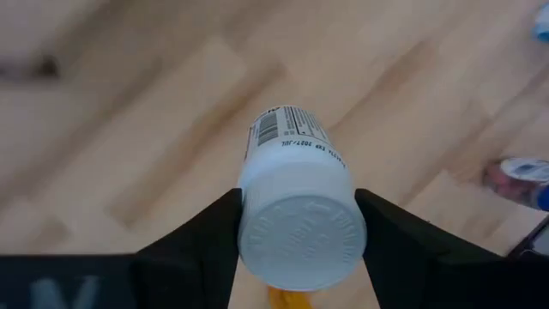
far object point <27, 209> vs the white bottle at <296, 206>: point <27, 209>
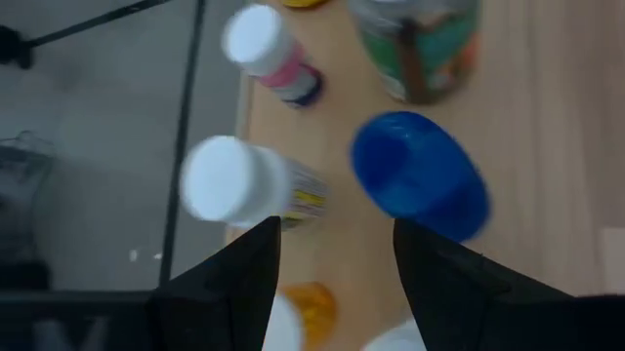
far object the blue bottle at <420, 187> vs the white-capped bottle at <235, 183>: the white-capped bottle
